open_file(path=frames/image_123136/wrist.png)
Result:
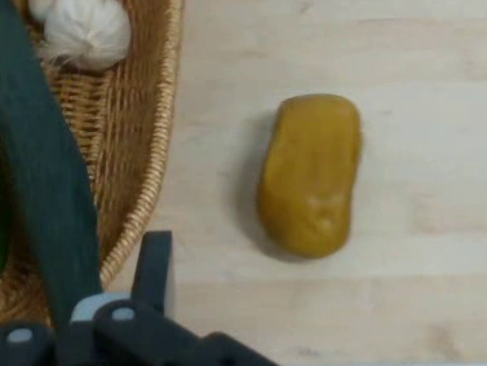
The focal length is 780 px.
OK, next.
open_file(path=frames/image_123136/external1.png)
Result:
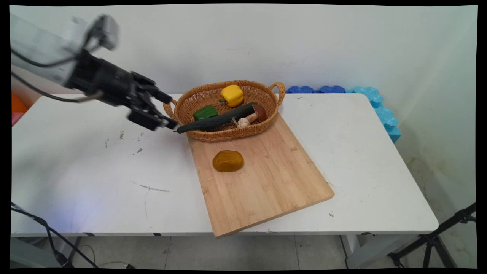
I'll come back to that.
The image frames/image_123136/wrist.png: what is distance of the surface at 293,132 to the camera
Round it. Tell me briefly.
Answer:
Roughly 17 inches from the viewpoint.
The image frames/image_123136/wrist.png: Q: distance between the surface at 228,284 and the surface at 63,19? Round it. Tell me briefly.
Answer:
About 7 inches.
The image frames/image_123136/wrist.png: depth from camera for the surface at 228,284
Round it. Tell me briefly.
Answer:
Approximately 17 inches.
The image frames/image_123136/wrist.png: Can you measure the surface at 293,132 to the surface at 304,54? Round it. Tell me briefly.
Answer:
Roughly 4 inches in a straight line.
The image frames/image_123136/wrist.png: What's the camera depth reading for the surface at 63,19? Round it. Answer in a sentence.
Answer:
That's 17 inches.
